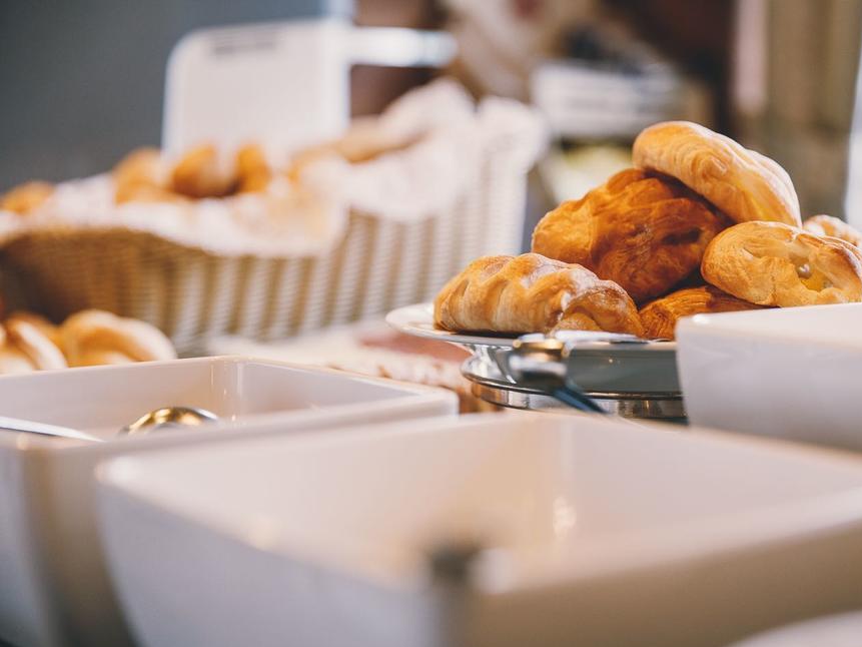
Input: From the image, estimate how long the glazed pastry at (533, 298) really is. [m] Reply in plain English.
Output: 0.113 m, roughly.
